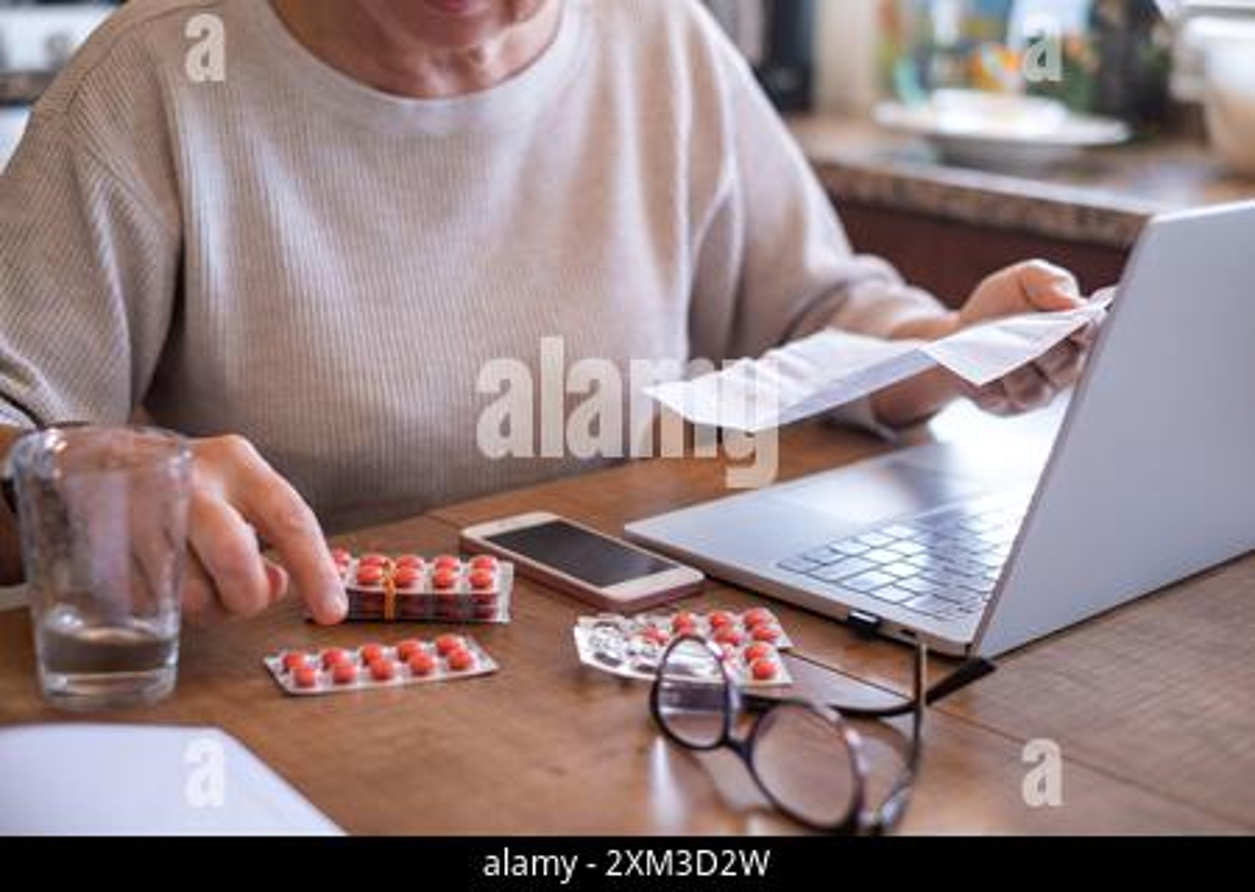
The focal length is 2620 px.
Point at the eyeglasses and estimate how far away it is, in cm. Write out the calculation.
Pixel: (793, 737)
Edge pixels: (651, 692), (913, 776)
Size in pixels = √((913 - 651)² + (776 - 692)²) = 275 px
Real size ≈ 11.3 cm
Depth = focal length × real size / size in pixels = 2620 × 11.3 / 275 = 107.7 cm
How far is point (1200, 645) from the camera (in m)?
1.20
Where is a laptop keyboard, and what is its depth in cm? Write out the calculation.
Pixel: (924, 558)
Edge pixels: (782, 567), (1013, 539)
Size in pixels = √((1013 - 782)² + (567 - 539)²) = 233 px
Real size ≈ 11.3 cm
Depth = focal length × real size / size in pixels = 2620 × 11.3 / 233 = 127.1 cm
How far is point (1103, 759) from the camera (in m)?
1.08
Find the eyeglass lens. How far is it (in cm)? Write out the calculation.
Pixel: (693, 695)
Edge pixels: (687, 642), (701, 748)
Size in pixels = √((701 - 687)² + (748 - 642)²) = 107 px
Real size ≈ 4.5 cm
Depth = focal length × real size / size in pixels = 2620 × 4.5 / 107 = 110.2 cm
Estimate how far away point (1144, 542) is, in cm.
122.1
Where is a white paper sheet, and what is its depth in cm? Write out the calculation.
Pixel: (863, 369)
Edge pixels: (645, 391), (1103, 313)
Size in pixels = √((1103 - 645)² + (391 - 313)²) = 465 px
Real size ≈ 22.1 cm
Depth = focal length × real size / size in pixels = 2620 × 22.1 / 465 = 124.5 cm
